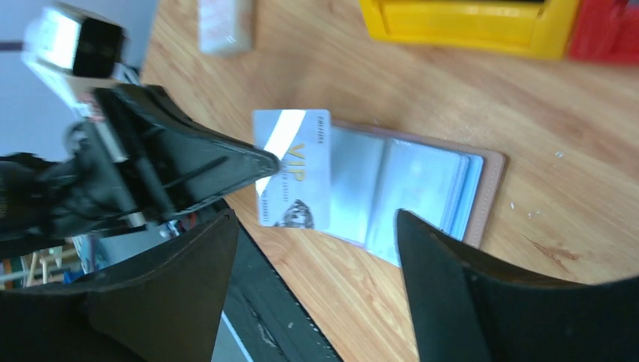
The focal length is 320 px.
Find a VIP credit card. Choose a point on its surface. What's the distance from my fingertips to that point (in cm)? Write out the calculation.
Where the fingertips would meet: pixel (303, 218), depth ≈ 14.9 cm
VIP credit card: pixel (291, 131), depth ≈ 22.4 cm
Ahead = object depth - fingertip depth = 22.4 - 14.9 = 7.5 cm
Right of the fingertips ≈ -1.1 cm
Down from the fingertips ≈ -5.1 cm
Straight-line distance = √(ahead² + right² + down²) = √(7.5² + (-1.1)² + (-5.1)²) = 9.1 cm
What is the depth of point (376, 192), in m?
0.262
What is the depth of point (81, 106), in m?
0.209
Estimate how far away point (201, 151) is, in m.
0.229
